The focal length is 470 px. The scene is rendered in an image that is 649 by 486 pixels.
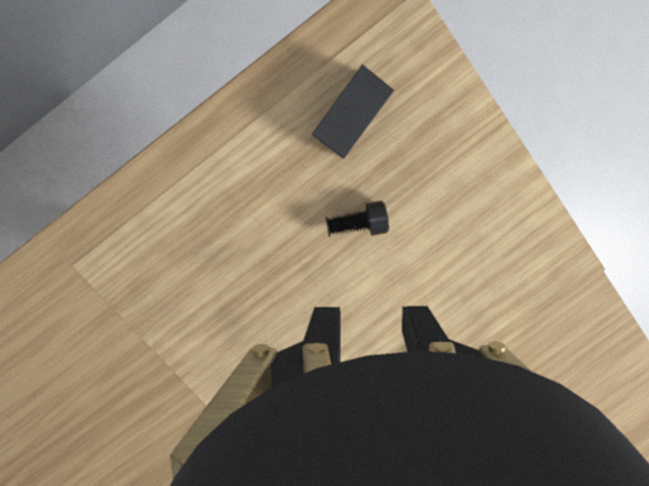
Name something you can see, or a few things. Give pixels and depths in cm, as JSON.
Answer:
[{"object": "box", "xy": [353, 111], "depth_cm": 39.2}, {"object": "bolt", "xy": [362, 220], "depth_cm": 42.7}]

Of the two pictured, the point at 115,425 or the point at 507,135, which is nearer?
the point at 507,135

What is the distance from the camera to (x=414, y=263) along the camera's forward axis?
0.459 meters

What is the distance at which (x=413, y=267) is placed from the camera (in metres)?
0.460

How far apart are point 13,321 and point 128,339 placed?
0.104 meters

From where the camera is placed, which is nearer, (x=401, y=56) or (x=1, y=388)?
(x=401, y=56)

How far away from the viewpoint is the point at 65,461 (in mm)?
492

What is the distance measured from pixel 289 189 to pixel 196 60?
82.8 centimetres

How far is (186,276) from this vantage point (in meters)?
0.457

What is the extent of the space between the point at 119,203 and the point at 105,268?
64 millimetres

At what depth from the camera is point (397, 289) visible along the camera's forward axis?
0.464 m

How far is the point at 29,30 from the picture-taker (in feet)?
2.686

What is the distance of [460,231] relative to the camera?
1.488ft

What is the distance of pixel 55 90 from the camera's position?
106.7 centimetres

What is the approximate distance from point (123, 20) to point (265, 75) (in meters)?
0.737

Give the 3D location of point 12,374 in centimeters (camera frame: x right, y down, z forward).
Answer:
(-29.7, 12.6, 47.2)

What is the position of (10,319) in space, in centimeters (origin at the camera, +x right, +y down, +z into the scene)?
(-29.2, 7.2, 46.2)
